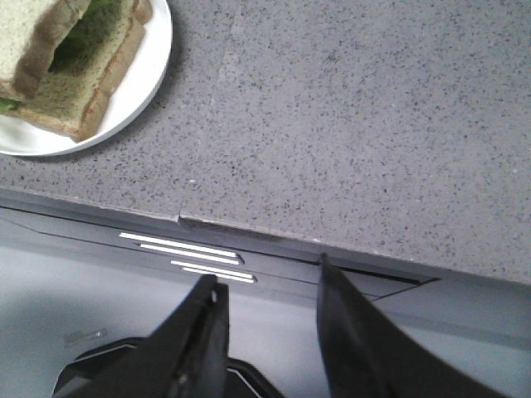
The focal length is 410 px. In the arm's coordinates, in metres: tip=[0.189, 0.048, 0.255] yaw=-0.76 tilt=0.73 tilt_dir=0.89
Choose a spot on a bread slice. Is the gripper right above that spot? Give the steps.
Bread slice: at (36, 25)
Going straight down, the gripper lands at: (303, 342)
Offset right in the picture ≈ -0.148 m
Offset up in the picture ≈ 0.177 m
Picture right, in the arm's axes = (cos(yaw), sin(yaw)) = (cos(-0.76), sin(-0.76)) = (0.725, -0.689)
Picture up, in the arm's axes = (-sin(yaw), cos(yaw)) = (0.689, 0.725)
Move = offset right * picture right + offset up * picture up = -0.148 * (0.725, -0.689) + 0.177 * (0.689, 0.725) = (0.015, 0.230) m
Goal = tip + move = (0.189, 0.048) + (0.015, 0.230) = (0.204, 0.278) m
Distance to move = sqrt(0.015^2 + 0.230^2) = 0.230 m
Lined up (within 0.02 m)? 0.230 >= 0.02, so no
